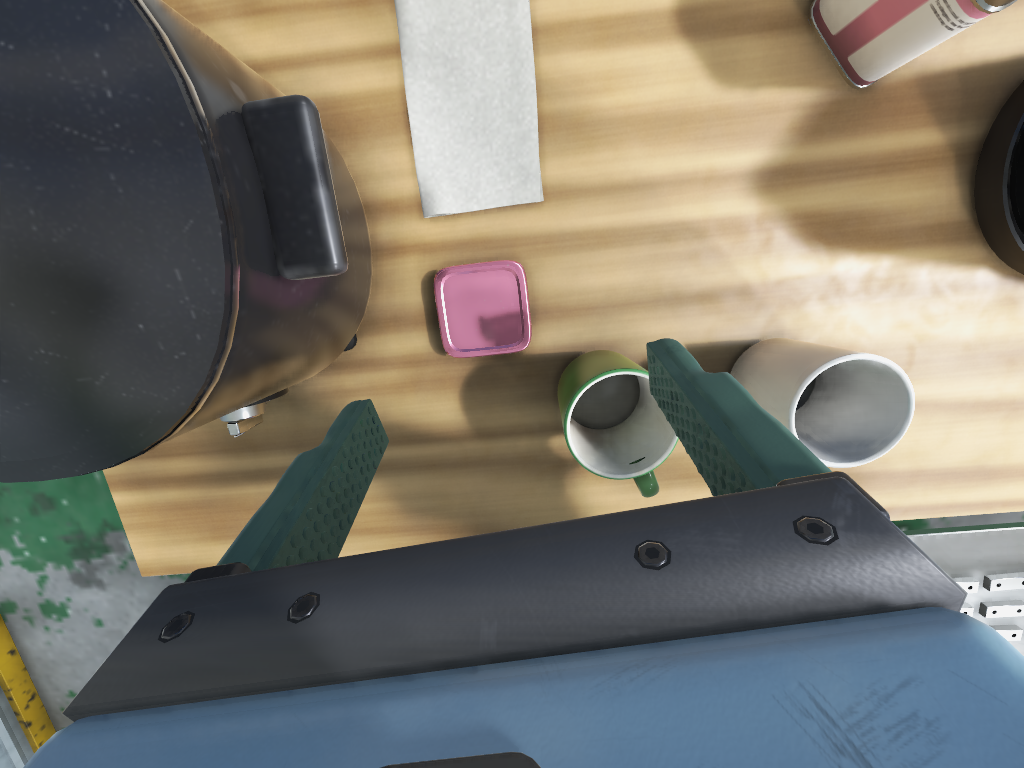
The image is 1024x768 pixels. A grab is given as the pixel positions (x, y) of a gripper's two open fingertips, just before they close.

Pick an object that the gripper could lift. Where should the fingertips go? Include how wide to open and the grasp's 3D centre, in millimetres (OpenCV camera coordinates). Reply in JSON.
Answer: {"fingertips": [[432, 315], [536, 303]], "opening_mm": 90, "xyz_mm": [-24, -64, 359]}

